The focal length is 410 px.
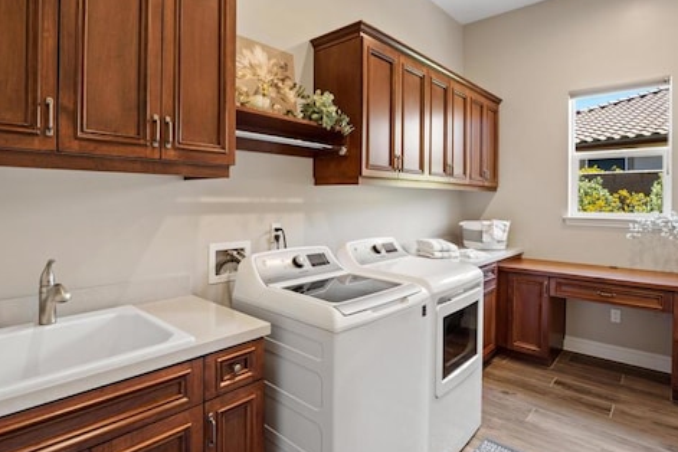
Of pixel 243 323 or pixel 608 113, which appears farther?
pixel 608 113

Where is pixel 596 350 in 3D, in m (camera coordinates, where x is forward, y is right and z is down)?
(3.80, 2.26, 1.08)

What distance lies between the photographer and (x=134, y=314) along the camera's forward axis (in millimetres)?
1594

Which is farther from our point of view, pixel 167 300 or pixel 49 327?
pixel 167 300

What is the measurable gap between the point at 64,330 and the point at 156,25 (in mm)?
1150

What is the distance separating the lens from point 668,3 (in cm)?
329

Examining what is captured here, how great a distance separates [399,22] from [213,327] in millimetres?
2935

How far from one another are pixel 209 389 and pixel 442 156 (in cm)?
244

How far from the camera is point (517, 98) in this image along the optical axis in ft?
13.3

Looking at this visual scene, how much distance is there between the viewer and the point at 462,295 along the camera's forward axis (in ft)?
7.76

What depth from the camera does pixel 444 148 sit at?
10.5ft

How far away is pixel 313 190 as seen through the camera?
2.56 m

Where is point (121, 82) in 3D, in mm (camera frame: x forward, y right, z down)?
(1329, -748, -493)

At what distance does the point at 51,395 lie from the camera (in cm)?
101

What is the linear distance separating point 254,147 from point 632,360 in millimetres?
3620

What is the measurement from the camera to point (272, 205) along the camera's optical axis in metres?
2.32

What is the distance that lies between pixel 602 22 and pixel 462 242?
7.47ft

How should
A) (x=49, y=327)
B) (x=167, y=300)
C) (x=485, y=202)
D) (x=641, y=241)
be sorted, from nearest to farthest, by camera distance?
1. (x=49, y=327)
2. (x=167, y=300)
3. (x=641, y=241)
4. (x=485, y=202)

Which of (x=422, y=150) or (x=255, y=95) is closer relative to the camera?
(x=255, y=95)

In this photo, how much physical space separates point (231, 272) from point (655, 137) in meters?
3.60

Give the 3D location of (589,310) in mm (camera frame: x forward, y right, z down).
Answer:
(3824, 2227, 740)

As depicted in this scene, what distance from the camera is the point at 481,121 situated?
3.81m

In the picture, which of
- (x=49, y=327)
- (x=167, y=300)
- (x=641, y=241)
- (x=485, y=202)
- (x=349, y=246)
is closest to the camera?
(x=49, y=327)
